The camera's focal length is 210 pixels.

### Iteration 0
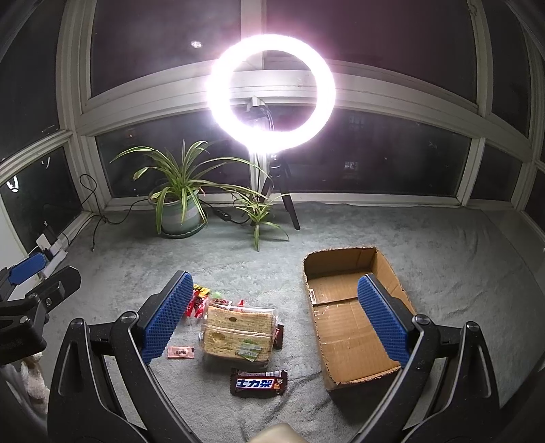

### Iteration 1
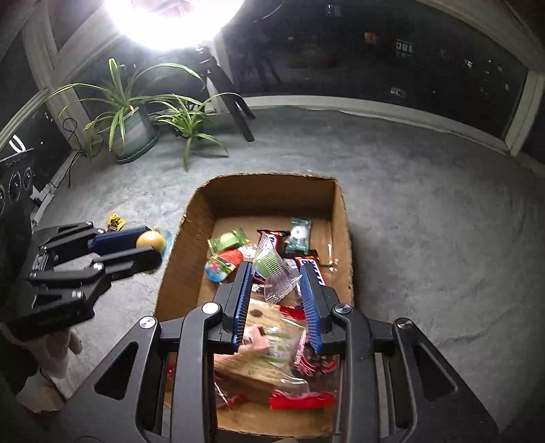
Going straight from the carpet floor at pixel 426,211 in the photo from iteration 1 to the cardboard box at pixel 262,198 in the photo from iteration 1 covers 24.4 centimetres.
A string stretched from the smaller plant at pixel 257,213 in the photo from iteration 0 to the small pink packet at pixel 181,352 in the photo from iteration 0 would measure 35.9 centimetres.
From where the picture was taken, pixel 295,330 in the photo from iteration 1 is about 16.5 centimetres away.
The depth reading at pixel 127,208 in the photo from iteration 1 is 33.8 centimetres.
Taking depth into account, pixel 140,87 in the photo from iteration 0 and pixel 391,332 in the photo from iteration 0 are 73.9 centimetres apart.
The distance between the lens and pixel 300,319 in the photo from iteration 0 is 34.6 centimetres.
